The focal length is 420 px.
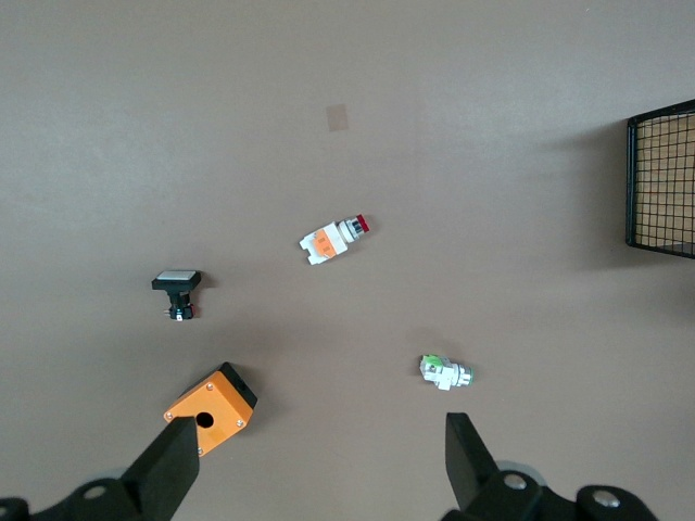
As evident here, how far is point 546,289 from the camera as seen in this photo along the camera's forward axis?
0.54 m

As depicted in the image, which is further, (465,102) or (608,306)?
(608,306)

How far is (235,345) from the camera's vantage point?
555 millimetres

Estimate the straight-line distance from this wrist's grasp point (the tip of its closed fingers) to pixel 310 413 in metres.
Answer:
0.43

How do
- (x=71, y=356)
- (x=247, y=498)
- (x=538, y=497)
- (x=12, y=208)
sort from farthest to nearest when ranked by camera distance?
(x=247, y=498), (x=71, y=356), (x=12, y=208), (x=538, y=497)

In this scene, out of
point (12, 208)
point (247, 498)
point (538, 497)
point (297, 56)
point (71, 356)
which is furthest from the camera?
point (247, 498)

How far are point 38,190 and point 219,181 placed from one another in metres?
0.23

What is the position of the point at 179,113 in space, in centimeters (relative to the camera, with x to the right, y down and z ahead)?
(-20.5, -18.2, 50.1)

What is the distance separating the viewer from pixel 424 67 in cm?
48.8

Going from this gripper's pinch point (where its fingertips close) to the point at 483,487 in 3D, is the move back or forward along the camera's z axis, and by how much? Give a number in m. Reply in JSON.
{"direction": "back", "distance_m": 0.057}

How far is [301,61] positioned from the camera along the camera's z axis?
1.603ft

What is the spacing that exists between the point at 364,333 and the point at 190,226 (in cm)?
25.9

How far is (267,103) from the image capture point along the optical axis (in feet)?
1.63

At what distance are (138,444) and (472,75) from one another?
2.139 feet

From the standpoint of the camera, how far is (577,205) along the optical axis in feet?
1.69

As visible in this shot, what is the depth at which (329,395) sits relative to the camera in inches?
22.29

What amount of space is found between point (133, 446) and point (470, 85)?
0.65m

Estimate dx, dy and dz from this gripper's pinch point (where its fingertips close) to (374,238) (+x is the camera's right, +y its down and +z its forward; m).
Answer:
(0.039, -0.096, 0.362)

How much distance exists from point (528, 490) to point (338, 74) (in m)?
0.48

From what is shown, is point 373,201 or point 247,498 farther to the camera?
point 247,498

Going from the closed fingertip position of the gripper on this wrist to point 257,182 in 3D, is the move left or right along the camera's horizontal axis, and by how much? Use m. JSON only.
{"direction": "left", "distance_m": 0.103}

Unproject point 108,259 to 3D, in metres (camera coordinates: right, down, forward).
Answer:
(-0.311, -0.007, 0.535)

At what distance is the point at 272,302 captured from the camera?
0.54m

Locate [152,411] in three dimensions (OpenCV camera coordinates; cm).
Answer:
(-27.2, 20.1, 57.4)

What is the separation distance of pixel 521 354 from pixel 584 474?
0.21 meters

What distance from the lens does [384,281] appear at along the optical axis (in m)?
0.54

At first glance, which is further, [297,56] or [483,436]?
[483,436]
